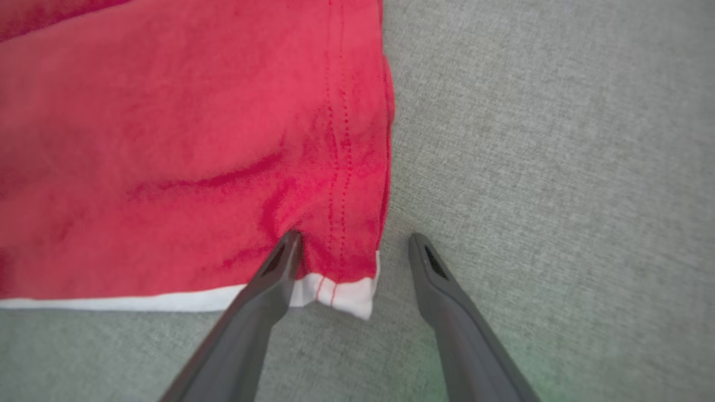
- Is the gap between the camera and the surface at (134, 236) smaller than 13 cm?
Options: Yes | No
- Yes
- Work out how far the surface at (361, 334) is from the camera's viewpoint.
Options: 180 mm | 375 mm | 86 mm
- 86 mm
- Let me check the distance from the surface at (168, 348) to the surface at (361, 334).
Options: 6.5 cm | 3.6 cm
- 6.5 cm
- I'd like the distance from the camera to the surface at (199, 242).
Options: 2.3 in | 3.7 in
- 3.7 in
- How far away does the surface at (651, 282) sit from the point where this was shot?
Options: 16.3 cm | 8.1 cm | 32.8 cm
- 8.1 cm
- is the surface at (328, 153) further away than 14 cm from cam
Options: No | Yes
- No
